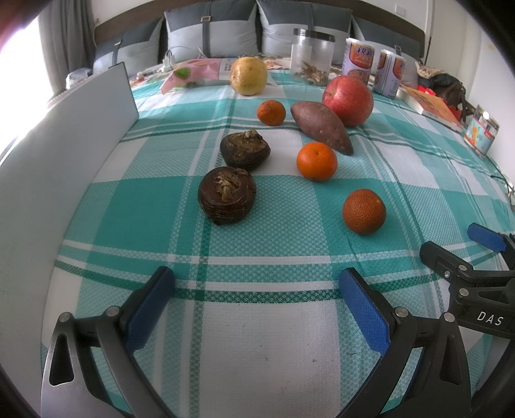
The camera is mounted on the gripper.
Turning the picture 90 degrees anticlockwise into portrait, which half would hold the rough-skinned mandarin at (364, 211), the bottom or top? top
Stitching this image onto the right end of a panorama, would the rough-skinned mandarin at (364, 211) sit nearer the stitch line than the far edge? no
